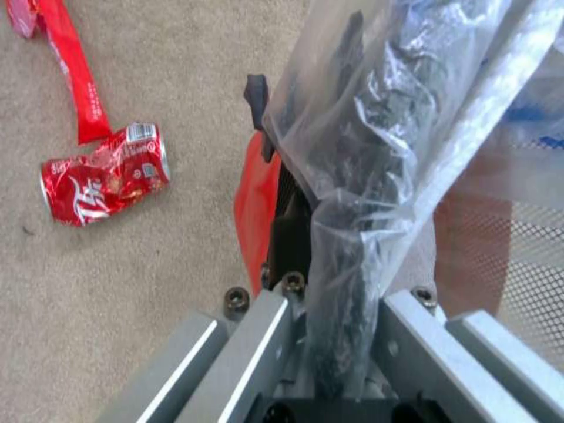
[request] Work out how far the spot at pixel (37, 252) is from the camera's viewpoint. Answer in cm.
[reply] ~31.9 cm
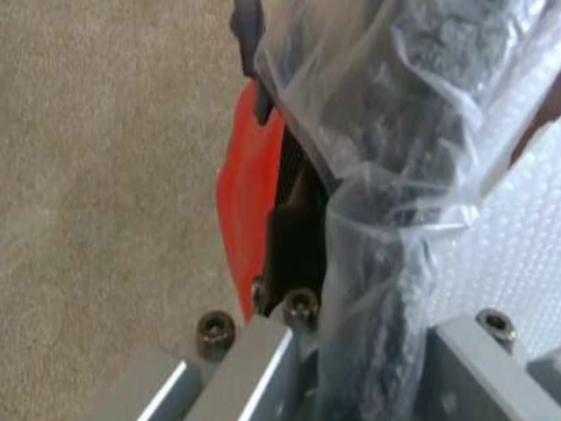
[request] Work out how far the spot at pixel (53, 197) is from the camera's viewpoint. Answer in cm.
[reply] ~39.8 cm
